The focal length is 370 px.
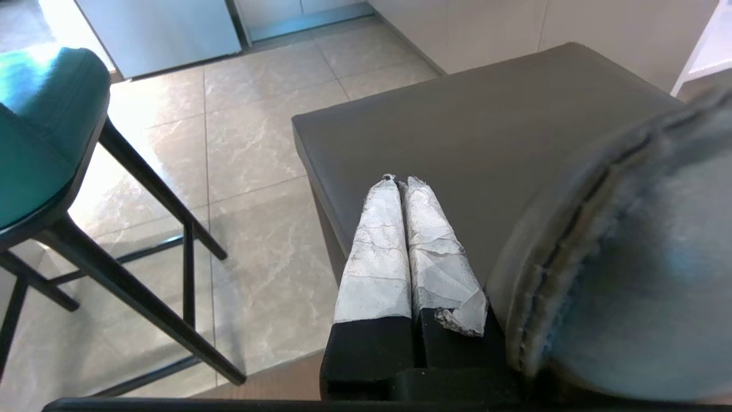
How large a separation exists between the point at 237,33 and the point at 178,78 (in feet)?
1.290

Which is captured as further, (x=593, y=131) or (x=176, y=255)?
(x=176, y=255)

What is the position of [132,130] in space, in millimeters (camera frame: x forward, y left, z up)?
(1611, 1034, 355)

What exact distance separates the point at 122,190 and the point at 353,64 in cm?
115.6

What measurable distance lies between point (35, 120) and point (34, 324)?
841 millimetres

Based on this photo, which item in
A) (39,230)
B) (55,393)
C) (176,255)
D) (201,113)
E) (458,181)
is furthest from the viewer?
(201,113)

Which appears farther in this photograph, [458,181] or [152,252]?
[152,252]

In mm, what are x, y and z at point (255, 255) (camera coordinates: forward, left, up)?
(1067, 325, -129)

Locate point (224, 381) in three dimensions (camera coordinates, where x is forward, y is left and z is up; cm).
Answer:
(83.1, 32.5, -38.8)

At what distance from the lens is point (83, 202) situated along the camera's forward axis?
1313 mm

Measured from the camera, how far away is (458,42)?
129.6 cm

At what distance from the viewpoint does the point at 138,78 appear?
197.8cm

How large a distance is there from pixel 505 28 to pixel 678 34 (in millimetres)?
489

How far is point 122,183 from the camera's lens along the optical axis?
1367 millimetres

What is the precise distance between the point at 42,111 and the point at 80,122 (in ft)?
0.182

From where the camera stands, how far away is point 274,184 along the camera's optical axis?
4.169 feet

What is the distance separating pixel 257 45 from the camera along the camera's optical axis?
6.888 feet

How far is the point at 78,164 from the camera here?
486 mm

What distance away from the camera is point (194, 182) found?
52.11 inches

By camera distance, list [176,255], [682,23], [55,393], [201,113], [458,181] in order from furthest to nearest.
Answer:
[201,113], [176,255], [55,393], [682,23], [458,181]

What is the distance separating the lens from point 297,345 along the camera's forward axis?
0.872 metres

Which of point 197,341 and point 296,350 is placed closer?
point 197,341

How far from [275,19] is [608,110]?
207.9 cm
